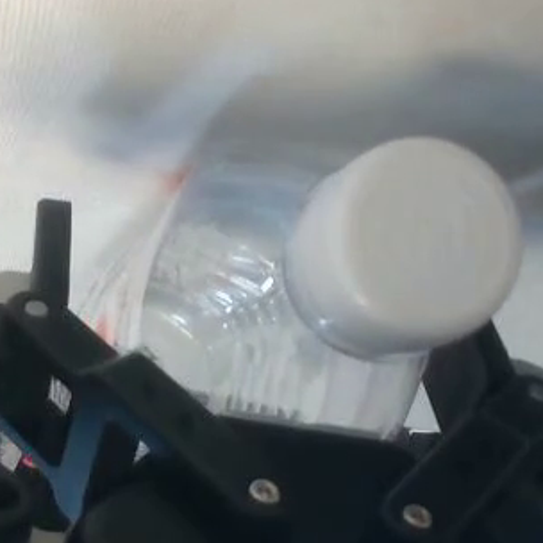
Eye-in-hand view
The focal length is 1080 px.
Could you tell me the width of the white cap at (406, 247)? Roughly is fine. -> 4cm
